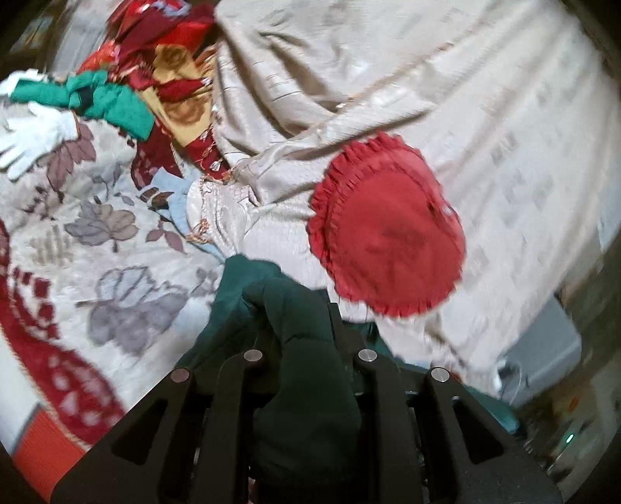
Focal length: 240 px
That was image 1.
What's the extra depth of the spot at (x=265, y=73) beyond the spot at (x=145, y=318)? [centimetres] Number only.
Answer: 21.1
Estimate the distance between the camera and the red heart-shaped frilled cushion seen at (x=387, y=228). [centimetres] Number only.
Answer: 46.2
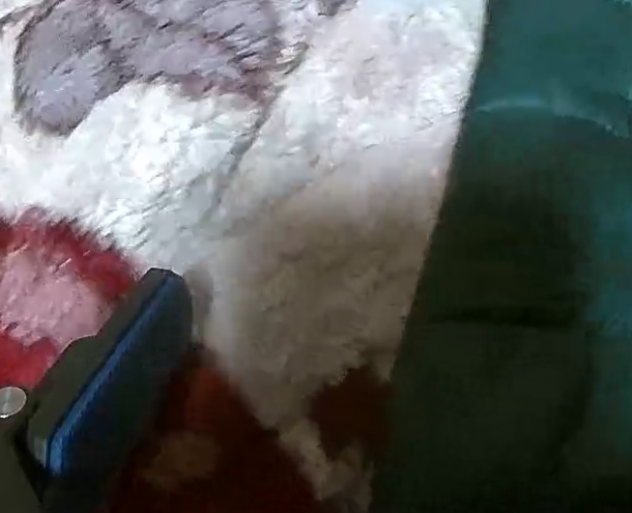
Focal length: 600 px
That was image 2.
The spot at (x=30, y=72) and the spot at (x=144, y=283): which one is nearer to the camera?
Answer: spot at (x=144, y=283)
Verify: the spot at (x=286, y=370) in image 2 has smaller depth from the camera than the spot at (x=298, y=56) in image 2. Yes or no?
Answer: Yes
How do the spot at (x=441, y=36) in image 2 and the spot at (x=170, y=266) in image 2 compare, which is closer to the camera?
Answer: spot at (x=170, y=266) in image 2
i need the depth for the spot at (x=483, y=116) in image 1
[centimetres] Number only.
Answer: 48.6
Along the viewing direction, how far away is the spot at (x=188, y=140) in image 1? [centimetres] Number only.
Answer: 46.1
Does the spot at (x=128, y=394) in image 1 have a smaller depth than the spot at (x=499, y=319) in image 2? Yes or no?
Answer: No
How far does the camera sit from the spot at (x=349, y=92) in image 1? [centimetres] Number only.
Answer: 47.8
